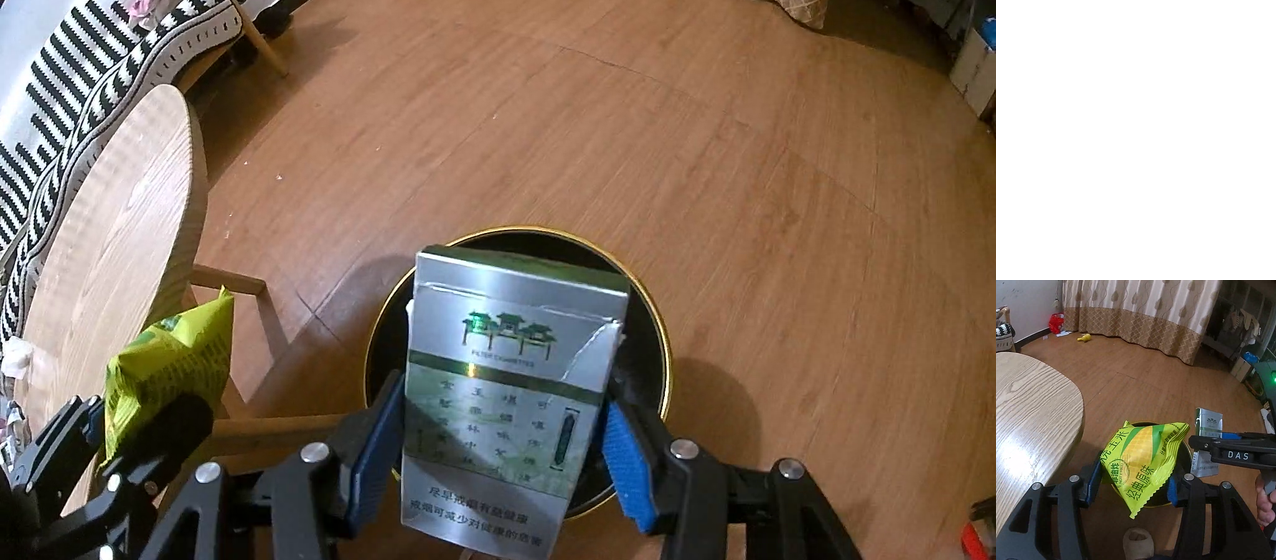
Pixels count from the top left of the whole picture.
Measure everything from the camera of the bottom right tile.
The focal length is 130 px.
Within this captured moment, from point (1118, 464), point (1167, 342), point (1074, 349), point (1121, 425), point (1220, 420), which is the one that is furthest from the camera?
point (1167, 342)

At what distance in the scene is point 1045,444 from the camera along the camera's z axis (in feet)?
0.352

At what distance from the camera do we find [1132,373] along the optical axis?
1014 mm

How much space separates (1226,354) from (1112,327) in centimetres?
243.2

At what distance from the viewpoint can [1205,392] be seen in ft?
3.656

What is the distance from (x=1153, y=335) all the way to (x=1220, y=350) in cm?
192.2

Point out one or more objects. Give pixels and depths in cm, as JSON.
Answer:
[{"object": "yellow snack packet", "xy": [1140, 459], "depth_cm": 8.8}]

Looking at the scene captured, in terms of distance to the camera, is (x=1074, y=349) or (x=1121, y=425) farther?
(x=1074, y=349)

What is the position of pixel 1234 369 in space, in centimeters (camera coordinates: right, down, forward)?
(178.0, -89.6, 175.7)

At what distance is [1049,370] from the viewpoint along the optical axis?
0.585 ft

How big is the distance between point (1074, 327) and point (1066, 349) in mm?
729

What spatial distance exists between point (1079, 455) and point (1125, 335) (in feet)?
4.953

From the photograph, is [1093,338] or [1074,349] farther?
[1093,338]

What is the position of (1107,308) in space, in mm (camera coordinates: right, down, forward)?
(-333, -1373, 1177)

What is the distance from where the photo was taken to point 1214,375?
148.9cm

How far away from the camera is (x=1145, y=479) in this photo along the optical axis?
0.271 feet

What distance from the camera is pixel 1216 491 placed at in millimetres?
63

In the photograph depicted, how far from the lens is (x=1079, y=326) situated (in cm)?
144.4
